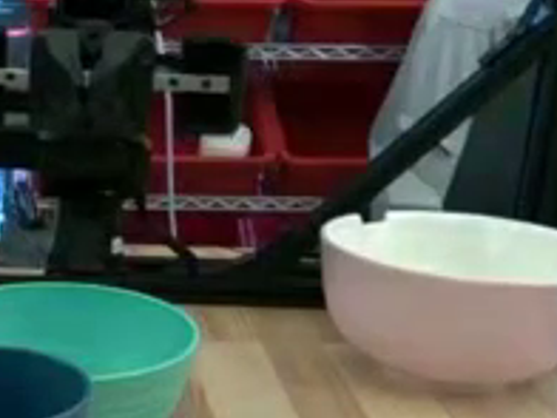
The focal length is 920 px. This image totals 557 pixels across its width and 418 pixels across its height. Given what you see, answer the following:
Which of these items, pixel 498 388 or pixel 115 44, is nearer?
pixel 115 44

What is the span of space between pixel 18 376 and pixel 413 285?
304 mm

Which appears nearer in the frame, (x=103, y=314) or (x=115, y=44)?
(x=103, y=314)

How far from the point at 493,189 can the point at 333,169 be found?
0.598 meters

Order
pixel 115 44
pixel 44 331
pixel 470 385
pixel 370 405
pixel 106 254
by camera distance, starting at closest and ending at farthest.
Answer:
1. pixel 44 331
2. pixel 115 44
3. pixel 370 405
4. pixel 470 385
5. pixel 106 254

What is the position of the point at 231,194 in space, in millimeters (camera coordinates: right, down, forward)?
(-117, -32, 2227)

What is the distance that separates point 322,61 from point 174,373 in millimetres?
1887

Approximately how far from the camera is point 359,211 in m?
0.792

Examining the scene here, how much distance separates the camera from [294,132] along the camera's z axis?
7.610 feet

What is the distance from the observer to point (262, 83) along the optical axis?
229.7cm

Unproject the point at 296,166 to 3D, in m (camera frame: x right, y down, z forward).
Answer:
(0.031, -0.094, 2.208)

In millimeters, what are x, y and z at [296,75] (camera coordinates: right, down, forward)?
(30, -311, 2311)

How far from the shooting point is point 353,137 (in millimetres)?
2331

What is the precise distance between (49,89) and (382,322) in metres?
0.253

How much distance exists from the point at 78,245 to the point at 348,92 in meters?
1.670

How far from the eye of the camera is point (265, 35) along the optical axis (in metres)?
2.201

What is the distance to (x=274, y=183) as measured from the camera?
88.07 inches

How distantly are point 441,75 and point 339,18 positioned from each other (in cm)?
34.0

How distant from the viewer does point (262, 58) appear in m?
2.224

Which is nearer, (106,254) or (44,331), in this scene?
(44,331)

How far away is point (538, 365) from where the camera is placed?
2.018 feet

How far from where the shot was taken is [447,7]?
1.975 m

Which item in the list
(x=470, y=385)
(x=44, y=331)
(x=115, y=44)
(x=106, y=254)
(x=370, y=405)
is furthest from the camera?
(x=106, y=254)
